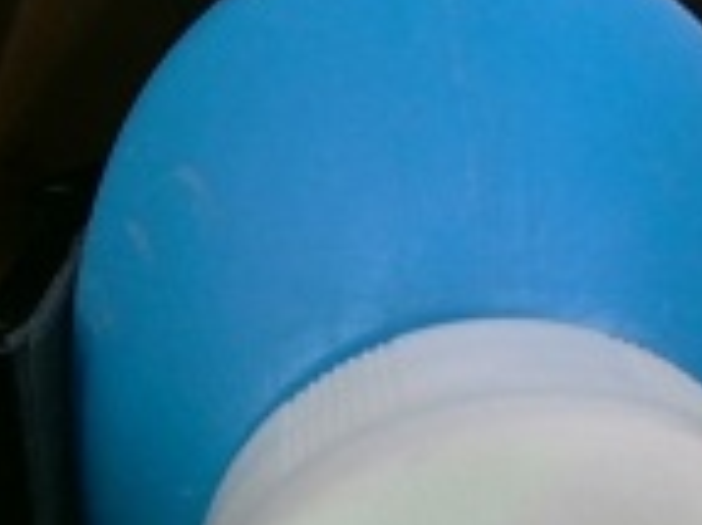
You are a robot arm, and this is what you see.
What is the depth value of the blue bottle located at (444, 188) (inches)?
3.2
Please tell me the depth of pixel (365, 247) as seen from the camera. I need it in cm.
8.0
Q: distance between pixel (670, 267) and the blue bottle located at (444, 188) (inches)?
0.7
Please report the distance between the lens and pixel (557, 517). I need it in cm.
5.4
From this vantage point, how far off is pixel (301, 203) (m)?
0.082
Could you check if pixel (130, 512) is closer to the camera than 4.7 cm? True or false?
false
